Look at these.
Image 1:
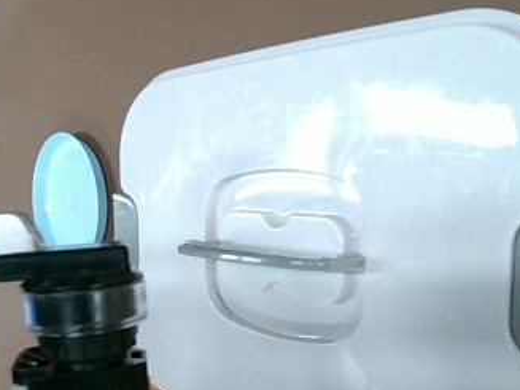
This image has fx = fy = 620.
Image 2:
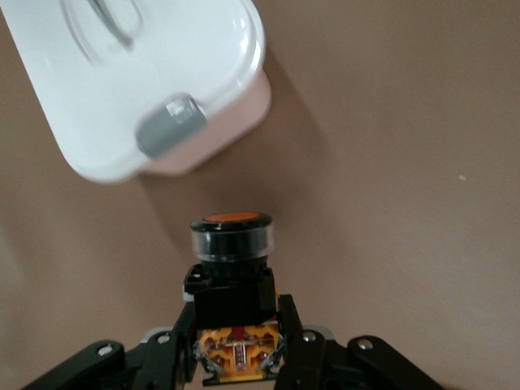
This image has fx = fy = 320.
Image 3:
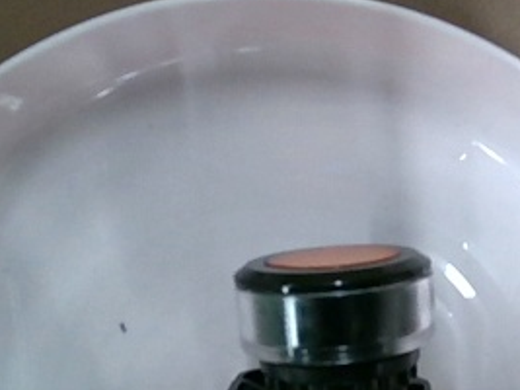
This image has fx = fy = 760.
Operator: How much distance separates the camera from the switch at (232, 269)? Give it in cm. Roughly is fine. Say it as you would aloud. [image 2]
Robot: Thirteen centimetres
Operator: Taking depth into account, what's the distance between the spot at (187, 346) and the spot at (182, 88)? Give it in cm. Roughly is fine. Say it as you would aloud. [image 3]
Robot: Five centimetres
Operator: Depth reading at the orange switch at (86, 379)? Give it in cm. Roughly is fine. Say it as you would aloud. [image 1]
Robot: Seventeen centimetres
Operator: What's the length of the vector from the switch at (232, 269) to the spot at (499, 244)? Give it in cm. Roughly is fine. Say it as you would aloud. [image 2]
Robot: Thirty-three centimetres
